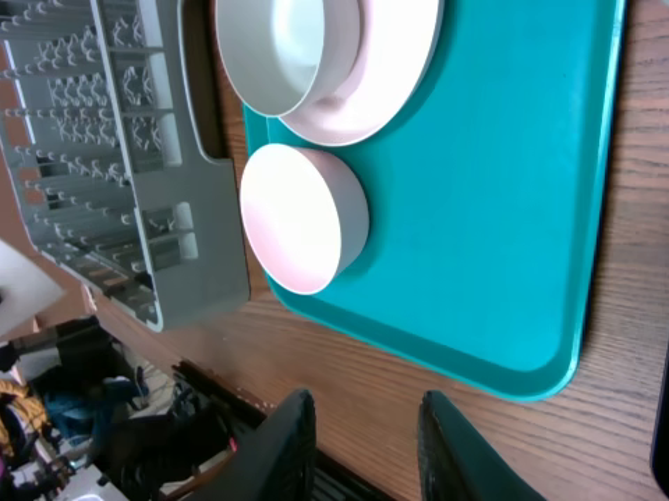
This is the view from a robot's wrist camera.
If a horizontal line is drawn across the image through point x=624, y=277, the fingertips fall below it.
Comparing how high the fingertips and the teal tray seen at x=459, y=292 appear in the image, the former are lower.
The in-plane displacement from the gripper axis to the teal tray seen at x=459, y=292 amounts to 66 mm right and 91 mm down.
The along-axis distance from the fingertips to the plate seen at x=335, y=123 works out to 271 mm.
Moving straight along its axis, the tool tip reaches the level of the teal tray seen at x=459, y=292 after 208 mm.
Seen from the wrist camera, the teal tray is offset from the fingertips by 66 mm right.
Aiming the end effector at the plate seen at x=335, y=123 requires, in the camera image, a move up.
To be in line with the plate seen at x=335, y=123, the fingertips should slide 23 mm left.
